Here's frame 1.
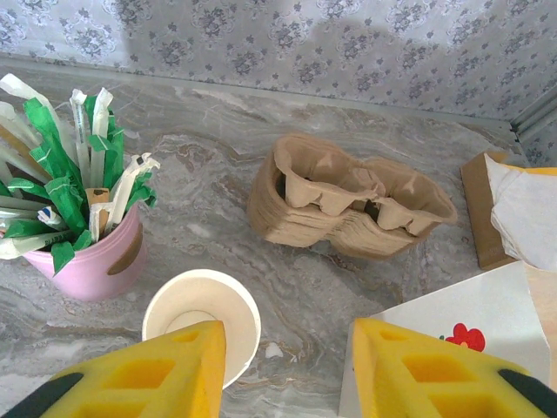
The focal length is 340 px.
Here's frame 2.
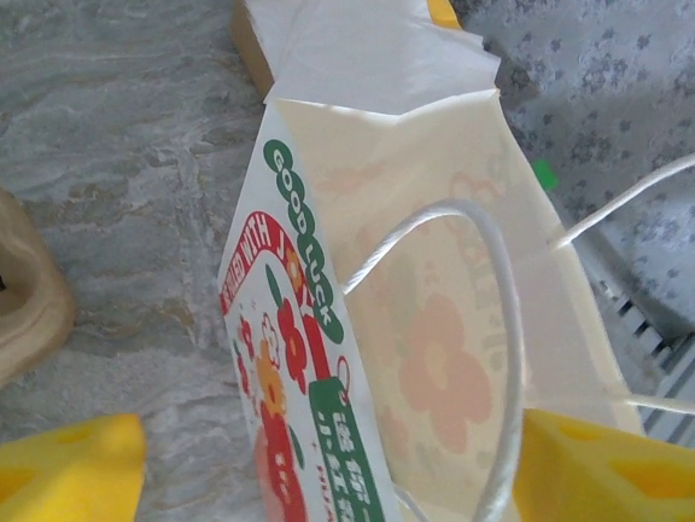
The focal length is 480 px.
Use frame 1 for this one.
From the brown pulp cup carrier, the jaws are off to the left as seen in the photo.
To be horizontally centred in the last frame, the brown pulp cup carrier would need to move right.
